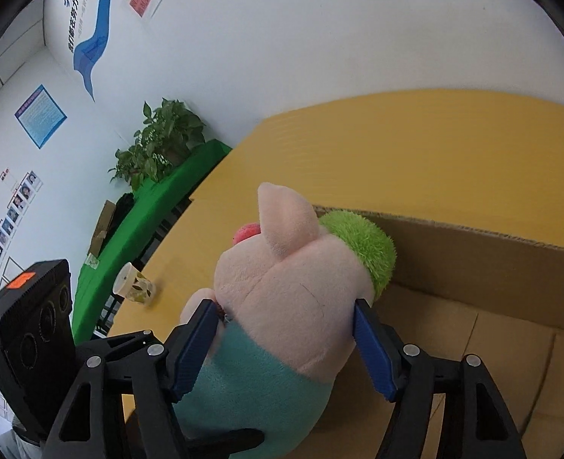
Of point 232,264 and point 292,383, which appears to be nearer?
point 292,383

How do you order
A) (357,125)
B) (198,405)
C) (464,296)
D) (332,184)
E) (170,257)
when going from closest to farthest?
(198,405) < (464,296) < (332,184) < (357,125) < (170,257)

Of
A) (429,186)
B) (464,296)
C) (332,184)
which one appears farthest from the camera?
(332,184)

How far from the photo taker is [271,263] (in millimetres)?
108

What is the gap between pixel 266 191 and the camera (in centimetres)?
12.3

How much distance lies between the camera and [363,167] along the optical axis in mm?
298

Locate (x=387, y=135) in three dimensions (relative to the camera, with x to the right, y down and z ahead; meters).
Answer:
(0.165, -0.150, 0.319)

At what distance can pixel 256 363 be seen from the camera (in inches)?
3.52

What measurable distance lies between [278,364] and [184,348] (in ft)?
0.135

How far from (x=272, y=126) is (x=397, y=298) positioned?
599 mm

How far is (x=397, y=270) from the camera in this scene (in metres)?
0.164

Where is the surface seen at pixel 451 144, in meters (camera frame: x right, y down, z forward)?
(0.226, -0.117, 0.236)

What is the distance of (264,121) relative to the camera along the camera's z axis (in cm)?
73.5

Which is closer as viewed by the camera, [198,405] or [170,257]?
[198,405]

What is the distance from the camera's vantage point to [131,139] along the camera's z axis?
5.293 feet

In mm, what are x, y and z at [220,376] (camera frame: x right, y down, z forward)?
(-29, 68, 90)

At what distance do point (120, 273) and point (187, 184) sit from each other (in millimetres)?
658

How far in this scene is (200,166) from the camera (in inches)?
38.39

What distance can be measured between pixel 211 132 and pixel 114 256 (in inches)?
27.13

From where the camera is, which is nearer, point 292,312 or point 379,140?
point 292,312

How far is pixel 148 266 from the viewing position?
0.484m

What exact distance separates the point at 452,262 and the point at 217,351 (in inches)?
5.74

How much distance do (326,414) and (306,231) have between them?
137 millimetres
